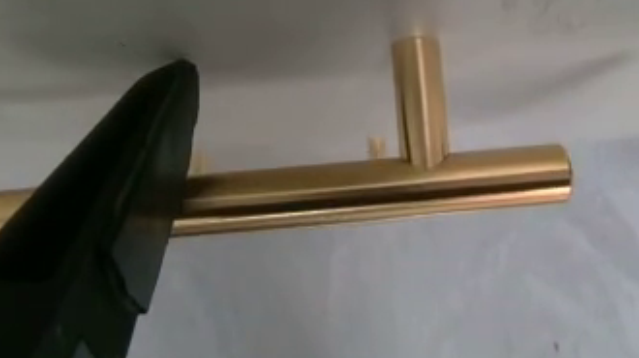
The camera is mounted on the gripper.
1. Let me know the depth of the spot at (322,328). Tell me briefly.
It's about 522 mm away.
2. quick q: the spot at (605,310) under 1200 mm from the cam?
yes
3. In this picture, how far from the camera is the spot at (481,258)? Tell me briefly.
Looks like 518 mm.
